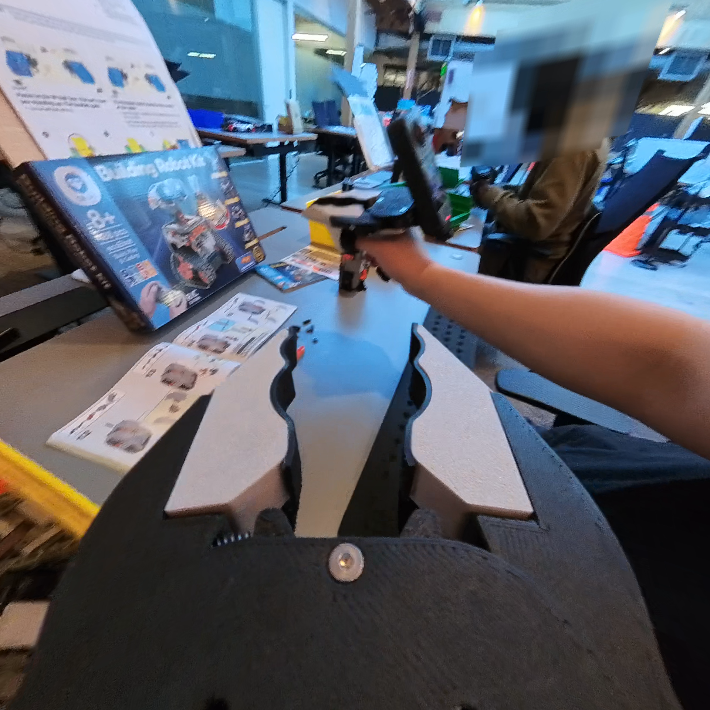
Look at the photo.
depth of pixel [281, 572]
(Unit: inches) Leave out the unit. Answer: 1.9
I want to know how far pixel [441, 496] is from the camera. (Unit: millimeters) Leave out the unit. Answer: 65
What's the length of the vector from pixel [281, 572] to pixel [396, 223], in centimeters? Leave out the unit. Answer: 35.0
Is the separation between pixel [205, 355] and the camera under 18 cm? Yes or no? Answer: no
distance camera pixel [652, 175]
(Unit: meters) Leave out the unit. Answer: 1.095
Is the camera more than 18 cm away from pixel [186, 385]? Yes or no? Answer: yes
